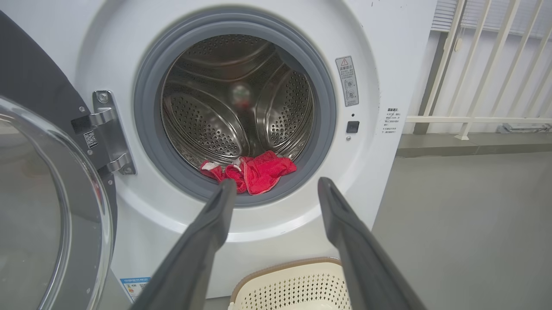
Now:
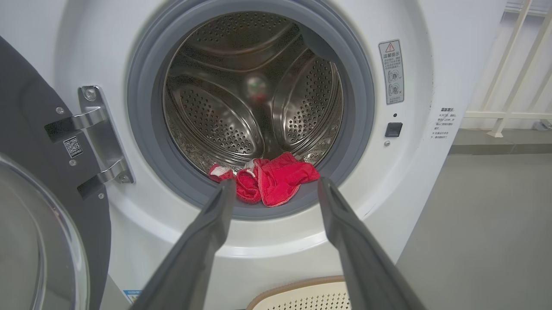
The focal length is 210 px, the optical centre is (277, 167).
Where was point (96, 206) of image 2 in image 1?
[106, 191]
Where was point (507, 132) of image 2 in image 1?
[473, 135]
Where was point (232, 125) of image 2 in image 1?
[219, 130]
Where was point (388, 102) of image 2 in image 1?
[346, 105]
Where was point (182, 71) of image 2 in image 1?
[171, 80]
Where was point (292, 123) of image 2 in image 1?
[274, 127]
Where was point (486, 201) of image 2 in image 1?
[452, 196]
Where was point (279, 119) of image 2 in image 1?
[262, 123]
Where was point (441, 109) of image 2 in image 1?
[388, 109]
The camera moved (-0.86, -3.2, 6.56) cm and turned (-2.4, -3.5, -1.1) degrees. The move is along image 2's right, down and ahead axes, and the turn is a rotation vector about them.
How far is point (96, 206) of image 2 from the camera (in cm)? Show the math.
Same point in image 1: (106, 191)
Lens distortion: small
With the camera's turn undone = (106, 191) rotated by (2.4, 3.5, 1.1) degrees = (127, 178)
Disparity in x = 127 - 96 = 31 px
Pixels from centre = 127 - 277 = -150 px
Depth = (focal length · move right - pixels from centre · move ahead) / disparity = (210 · (-0.86) - (-150) · 6.56) / 31 = (-180.6 - (-984)) / 31 = 803.4 / 31 = 25.9 cm
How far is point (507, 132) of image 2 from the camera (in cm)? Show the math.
Same point in image 1: (473, 135)
Lens distortion: too large to triangulate
Estimated depth ≈ 145.5 cm
